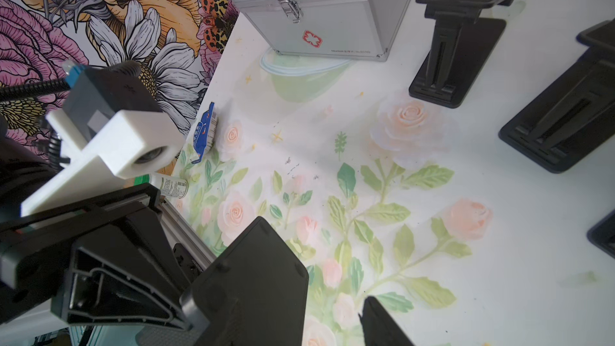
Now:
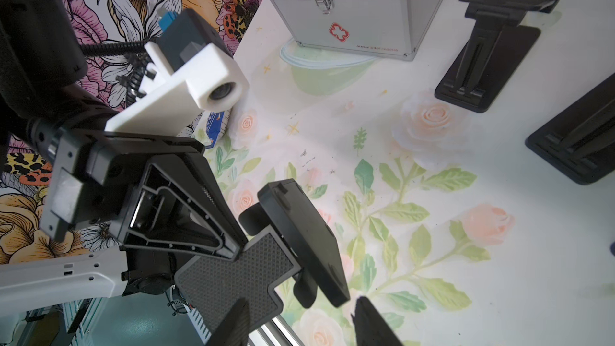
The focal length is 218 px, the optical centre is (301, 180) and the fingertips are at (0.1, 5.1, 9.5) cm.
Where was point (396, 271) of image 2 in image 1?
[382, 272]
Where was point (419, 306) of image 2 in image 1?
[407, 306]
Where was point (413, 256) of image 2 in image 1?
[398, 256]
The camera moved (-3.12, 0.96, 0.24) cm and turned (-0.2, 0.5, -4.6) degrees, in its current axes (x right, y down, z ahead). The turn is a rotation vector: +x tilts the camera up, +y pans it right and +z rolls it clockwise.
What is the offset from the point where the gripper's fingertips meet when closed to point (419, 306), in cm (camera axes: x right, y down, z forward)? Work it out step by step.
Match in image 1: (407, 306)
Lens distortion: small
With the camera's turn undone = (407, 306) rotated by (0.2, -0.5, 4.6) degrees = (394, 312)
Disparity in x = 394 - 419 = -25 px
Pixels from centre = 394 - 301 = 93 px
Depth = (focal length * move right - pixels from centre * move ahead) / disparity = (218 * (-3.12) - 93 * 0.24) / (-25) = (-680.16 - 22.32) / (-25) = -702.48 / (-25) = 28.1 cm
Right of the camera ≈ 15.3 cm
Down from the camera ≈ 15.1 cm
From the fingertips = (right, down, depth) - fingertips = (15.3, 15.1, 28.1) - (0.1, 5.1, 9.5) = (15.2, 10.0, 18.6) cm
Between the fingers? no
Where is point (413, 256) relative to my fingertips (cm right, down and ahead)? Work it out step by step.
Match in image 1: (398, 256)
Lens distortion: small
With the camera's turn undone = (398, 256) rotated by (0.2, -0.5, 4.6) degrees = (389, 262)
Disparity in x = 389 - 413 = -24 px
Pixels from centre = 389 - 301 = 88 px
Depth = (focal length * move right - pixels from centre * move ahead) / disparity = (218 * (-3.12) - 88 * 0.24) / (-24) = (-680.16 - 21.12) / (-24) = -701.28 / (-24) = 29.2 cm
Right of the camera ≈ 15.1 cm
Down from the camera ≈ 9.5 cm
From the fingertips = (right, down, depth) - fingertips = (15.1, 9.5, 29.2) - (0.1, 5.1, 9.5) = (15.0, 4.4, 19.7) cm
Between the fingers? no
